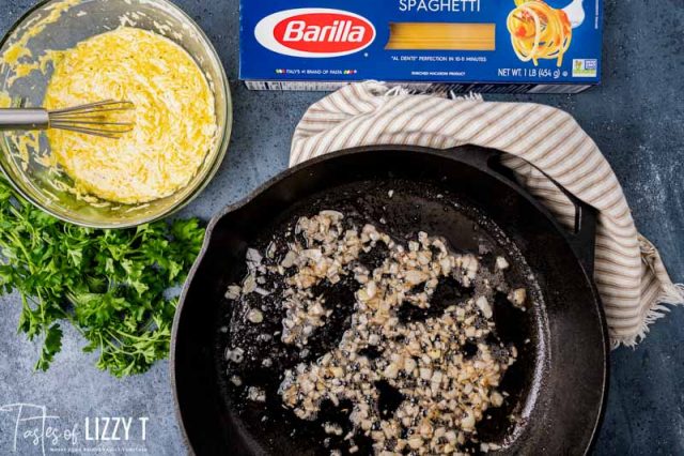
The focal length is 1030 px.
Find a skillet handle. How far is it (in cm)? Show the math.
Location: (581, 208)
Opposite edges: (464, 146), (595, 242)
Span in pixels = sqrt((595 - 464)**2 + (242 - 146)**2) = 162 px
True span ~ 11.7 cm
Distance = focal length * true span / span in pixels = 1030 * 11.7 / 162 = 74.4 cm
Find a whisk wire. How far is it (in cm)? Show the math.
Location: (93, 119)
Opposite edges: (49, 118), (131, 122)
Span in pixels = sqrt((131 - 49)**2 + (122 - 118)**2) = 82 px
True span ~ 6.2 cm
Distance = focal length * true span / span in pixels = 1030 * 6.2 / 82 = 77.9 cm
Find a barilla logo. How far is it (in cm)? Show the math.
Location: (314, 32)
Opposite edges: (254, 32), (374, 33)
Span in pixels = sqrt((374 - 254)**2 + (33 - 32)**2) = 120 px
True span ~ 8.8 cm
Distance = focal length * true span / span in pixels = 1030 * 8.8 / 120 = 75.5 cm
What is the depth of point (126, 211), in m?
0.792
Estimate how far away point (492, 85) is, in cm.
77.6
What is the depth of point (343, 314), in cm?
78.8
